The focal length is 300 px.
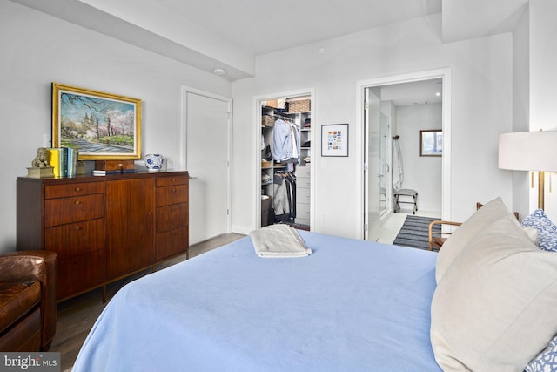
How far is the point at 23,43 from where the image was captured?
241 centimetres

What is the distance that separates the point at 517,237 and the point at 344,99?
306 centimetres

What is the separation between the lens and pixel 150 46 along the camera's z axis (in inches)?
130

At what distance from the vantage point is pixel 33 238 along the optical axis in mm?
2219

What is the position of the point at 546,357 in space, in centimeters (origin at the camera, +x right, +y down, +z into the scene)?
(65, 41, 72)

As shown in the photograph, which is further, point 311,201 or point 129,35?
point 311,201

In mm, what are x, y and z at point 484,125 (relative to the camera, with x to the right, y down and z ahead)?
(2098, -621, 3049)

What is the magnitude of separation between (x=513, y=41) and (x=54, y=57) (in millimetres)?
4210

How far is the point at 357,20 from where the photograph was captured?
336 cm

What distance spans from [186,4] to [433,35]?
8.57ft

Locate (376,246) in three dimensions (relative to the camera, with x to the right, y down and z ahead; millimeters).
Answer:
(667, 409, 2037)

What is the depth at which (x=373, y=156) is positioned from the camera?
4082 mm

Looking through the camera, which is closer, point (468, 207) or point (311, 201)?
point (468, 207)

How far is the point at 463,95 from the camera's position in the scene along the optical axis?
123 inches

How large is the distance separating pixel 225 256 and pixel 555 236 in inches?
62.4

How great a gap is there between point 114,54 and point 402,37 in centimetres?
312

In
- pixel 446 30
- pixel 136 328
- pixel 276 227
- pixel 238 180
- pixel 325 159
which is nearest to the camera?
pixel 136 328

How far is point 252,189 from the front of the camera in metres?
4.59

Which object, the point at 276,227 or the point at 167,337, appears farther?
the point at 276,227

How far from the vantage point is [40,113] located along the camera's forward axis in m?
2.53

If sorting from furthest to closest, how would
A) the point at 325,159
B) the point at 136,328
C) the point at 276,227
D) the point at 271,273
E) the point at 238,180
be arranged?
the point at 238,180 > the point at 325,159 > the point at 276,227 > the point at 271,273 > the point at 136,328

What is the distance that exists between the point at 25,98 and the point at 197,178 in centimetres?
202

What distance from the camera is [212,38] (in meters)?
3.65
